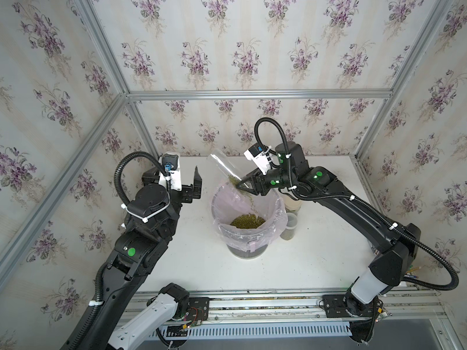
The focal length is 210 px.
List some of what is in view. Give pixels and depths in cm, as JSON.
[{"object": "aluminium base rail", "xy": [294, 314], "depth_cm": 74.0}, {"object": "mesh bin with plastic bag", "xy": [230, 202], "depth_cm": 82.8}, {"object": "mung beans in bin", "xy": [249, 221], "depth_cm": 93.0}, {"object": "open clear jar", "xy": [292, 218], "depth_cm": 87.8}, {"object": "aluminium frame crossbar", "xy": [334, 93], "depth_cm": 97.1}]
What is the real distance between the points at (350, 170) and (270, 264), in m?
0.70
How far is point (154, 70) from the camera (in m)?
0.90
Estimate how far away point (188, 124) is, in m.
1.11
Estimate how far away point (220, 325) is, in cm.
72.0
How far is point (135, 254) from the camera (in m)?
0.40
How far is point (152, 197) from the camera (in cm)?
40.1
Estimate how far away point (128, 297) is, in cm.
40.7
